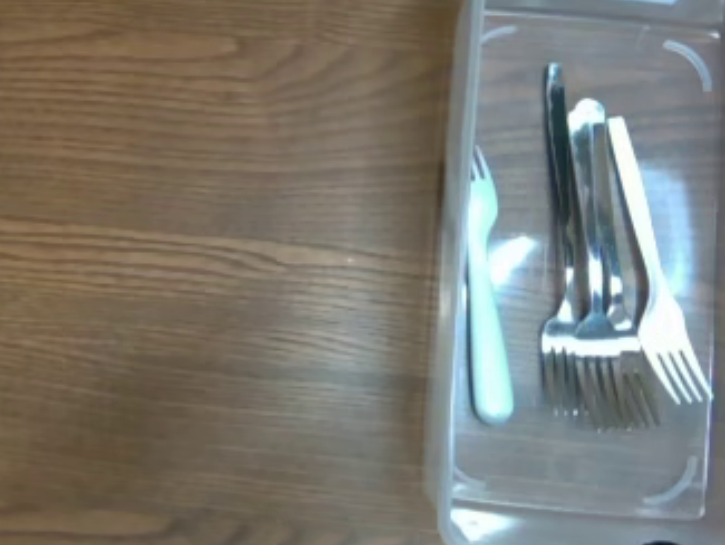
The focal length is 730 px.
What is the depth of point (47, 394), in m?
0.416
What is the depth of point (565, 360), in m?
0.408
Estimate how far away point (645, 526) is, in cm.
40.4
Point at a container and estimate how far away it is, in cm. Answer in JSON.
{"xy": [701, 5], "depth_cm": 41.1}
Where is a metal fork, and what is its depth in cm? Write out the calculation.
Location: (605, 336)
Edge pixels: (569, 121), (622, 427)
Apparent size = sqrt((622 - 569)^2 + (427 - 121)^2) = 311 px
Real size: about 17.9 cm
Distance = focal length * real size / apparent size = 730 * 17.9 / 311 = 42.0 cm
